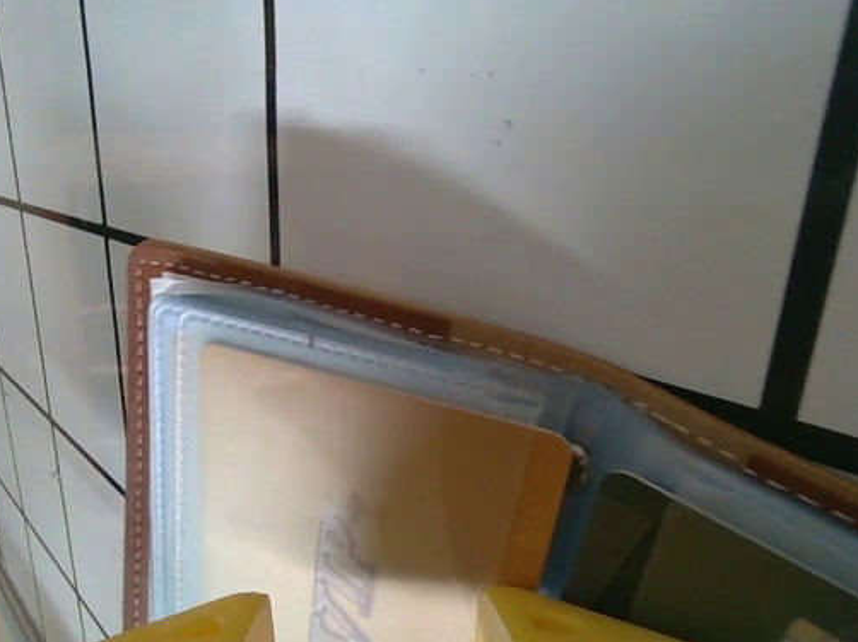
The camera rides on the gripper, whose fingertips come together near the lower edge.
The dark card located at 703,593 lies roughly 4 cm from the fingertips.
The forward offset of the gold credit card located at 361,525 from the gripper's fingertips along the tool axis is 1 cm.
